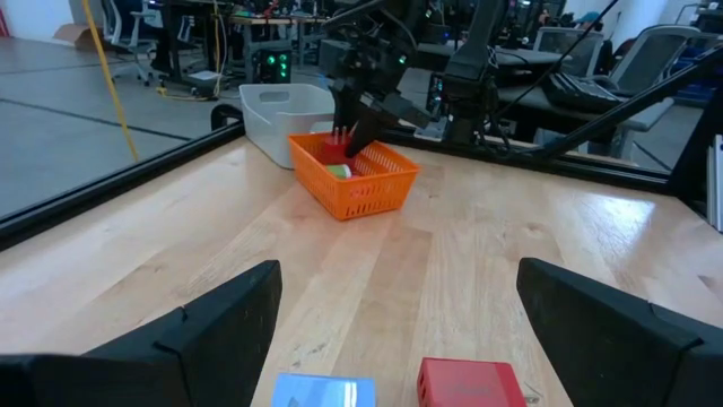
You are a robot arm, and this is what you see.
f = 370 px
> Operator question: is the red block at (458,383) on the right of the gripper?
yes
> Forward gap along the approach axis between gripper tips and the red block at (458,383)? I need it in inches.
2.6
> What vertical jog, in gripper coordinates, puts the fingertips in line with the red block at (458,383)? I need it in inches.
down 4.4
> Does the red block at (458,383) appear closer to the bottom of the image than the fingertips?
yes
